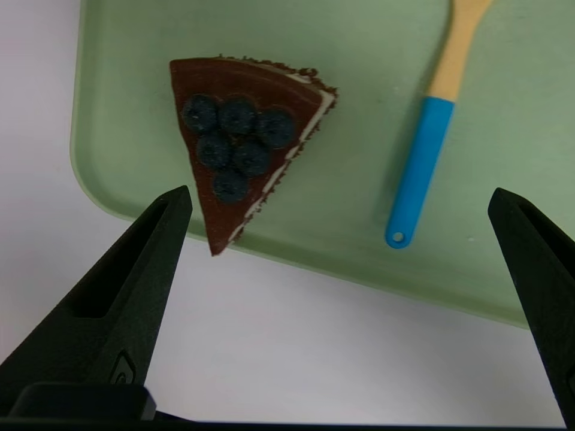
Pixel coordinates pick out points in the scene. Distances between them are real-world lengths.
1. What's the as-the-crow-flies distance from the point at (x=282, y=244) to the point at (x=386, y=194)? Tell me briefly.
Around 6.6 cm, point to point.
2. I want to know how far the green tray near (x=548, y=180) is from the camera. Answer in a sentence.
The camera is 19.8 cm from the green tray near (x=548, y=180).
